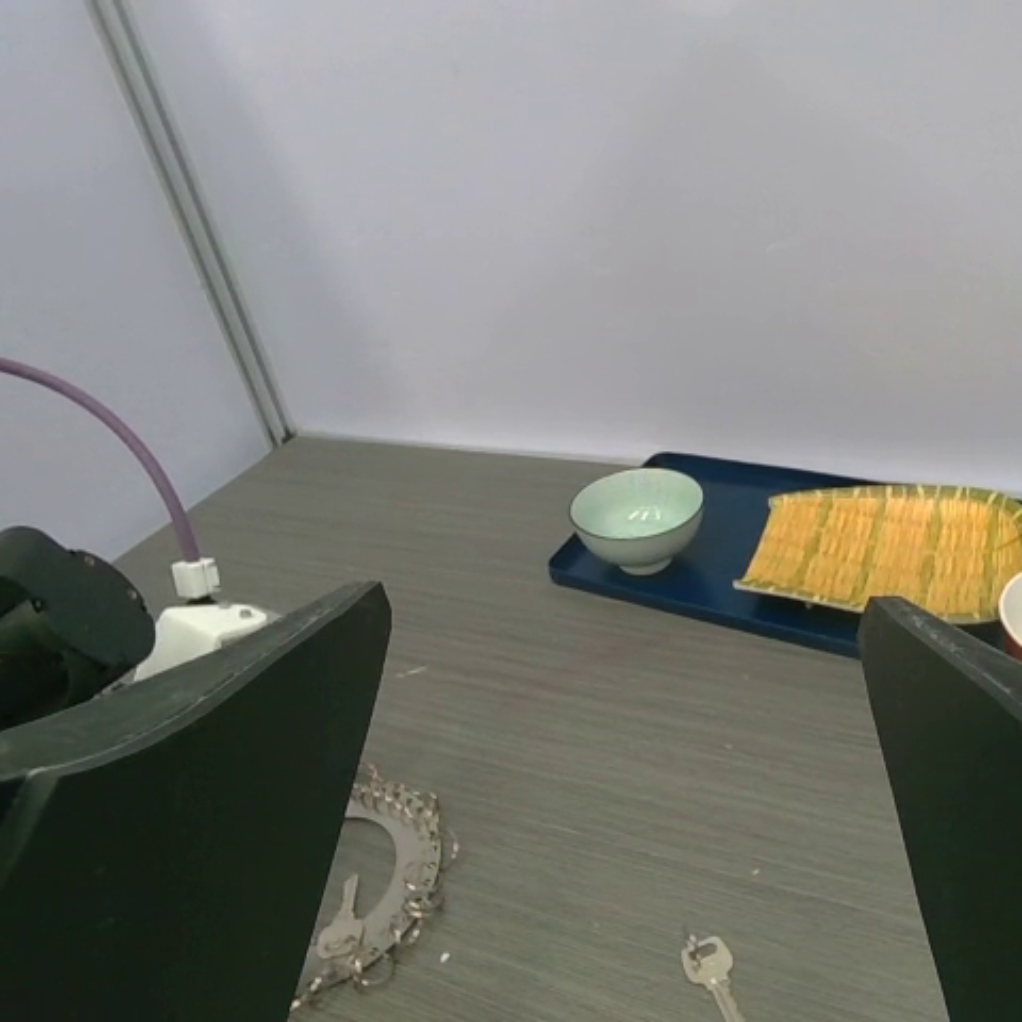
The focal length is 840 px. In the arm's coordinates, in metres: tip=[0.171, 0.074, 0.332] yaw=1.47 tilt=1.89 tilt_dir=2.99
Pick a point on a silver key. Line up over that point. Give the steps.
Silver key: pixel (707, 963)
Where the gripper would land: below the image
Gap right in the image ≈ -0.010 m
Gap up in the image ≈ 0.119 m
Image right, in the arm's axes = (cos(yaw), sin(yaw)) = (cos(1.47), sin(1.47)) = (0.101, 0.995)
Image up, in the arm's axes = (-sin(yaw), cos(yaw)) = (-0.995, 0.101)
Move = gap right · image right + gap up · image up = -0.010 · (0.101, 0.995) + 0.119 · (-0.995, 0.101) = (-0.119, 0.002) m
New position = tip + move = (0.171, 0.074) + (-0.119, 0.002) = (0.052, 0.076) m
Distance to move = √((-0.119)² + 0.002²) = 0.119 m
Lined up to begin with (within 0.02 m)? 0.119 ≥ 0.02, so no
